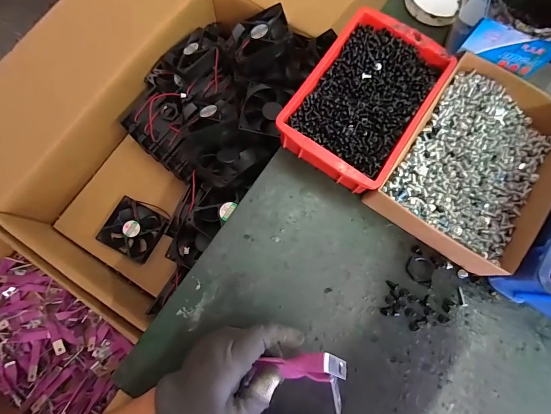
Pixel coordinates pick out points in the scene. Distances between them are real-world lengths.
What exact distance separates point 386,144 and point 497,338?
10.03 inches

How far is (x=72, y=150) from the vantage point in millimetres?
542

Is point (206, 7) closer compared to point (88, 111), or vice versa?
point (88, 111)

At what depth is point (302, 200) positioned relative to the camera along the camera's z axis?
1.278 ft

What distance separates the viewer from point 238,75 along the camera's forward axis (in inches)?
20.28

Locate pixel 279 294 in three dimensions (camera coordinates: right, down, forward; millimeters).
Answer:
(4, 99, 362)

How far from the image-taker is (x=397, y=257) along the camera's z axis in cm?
37.5

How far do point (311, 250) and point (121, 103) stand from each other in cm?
45.5

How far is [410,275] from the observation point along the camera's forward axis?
0.37 metres

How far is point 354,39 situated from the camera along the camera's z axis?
1.249 feet

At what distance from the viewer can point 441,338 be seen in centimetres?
36.1

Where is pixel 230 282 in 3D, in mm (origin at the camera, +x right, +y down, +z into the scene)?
(-51, 86, 363)

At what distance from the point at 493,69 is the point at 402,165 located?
0.535 ft

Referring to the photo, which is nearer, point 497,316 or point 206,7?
point 497,316

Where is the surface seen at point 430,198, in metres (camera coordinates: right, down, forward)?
(0.179, -0.009, 0.369)

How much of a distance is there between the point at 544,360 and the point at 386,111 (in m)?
0.33

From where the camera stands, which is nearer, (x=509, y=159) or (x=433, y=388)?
(x=433, y=388)

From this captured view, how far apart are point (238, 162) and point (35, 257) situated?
0.34 metres

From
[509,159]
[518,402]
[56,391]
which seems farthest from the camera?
[56,391]

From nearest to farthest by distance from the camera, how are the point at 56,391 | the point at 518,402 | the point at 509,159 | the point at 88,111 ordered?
the point at 518,402
the point at 509,159
the point at 88,111
the point at 56,391

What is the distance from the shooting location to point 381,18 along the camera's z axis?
0.39 meters

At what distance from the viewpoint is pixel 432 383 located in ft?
1.15

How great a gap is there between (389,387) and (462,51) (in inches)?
15.48
